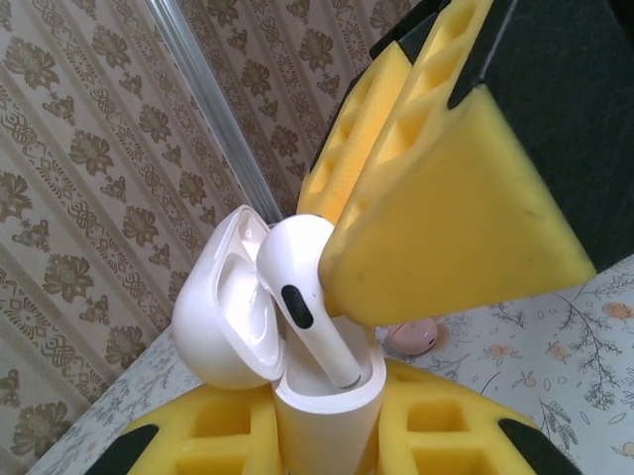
Estimate how far the pink round disc at (x=411, y=335) lies from the earbud at (x=301, y=293) in the physical scene. Tell me briefly.
Somewhere around 34.1 cm.

how far is the charging case at (x=322, y=411) from the spot at pixel (x=406, y=365) in real life
Answer in a sentence.
The distance is about 2.6 cm.

Which has the lower depth value, the pink round disc at (x=411, y=335) or the earbud at (x=301, y=293)? Answer in a sentence.
The closer one is the earbud.

checking depth order, the charging case at (x=322, y=411) or the spot at pixel (x=145, y=285) nearer the camera? Answer in a sentence.
That would be the charging case at (x=322, y=411).

Tell me how far into the scene the spot at pixel (x=68, y=111) sits, measured from the camera. Tell me briefly.
Depth: 57.2 cm.

I need to know which is nearer the camera, the spot at pixel (x=458, y=411) or the spot at pixel (x=169, y=84). Answer in a sentence.
That would be the spot at pixel (x=458, y=411).

Which object lies further away from the lens, the spot at pixel (x=72, y=245) or the spot at pixel (x=4, y=312)? Answer in a sentence.
The spot at pixel (x=72, y=245), it's more distant.

Quick one: depth of the spot at pixel (x=406, y=365)? Tell me briefly.
About 8.0 cm.

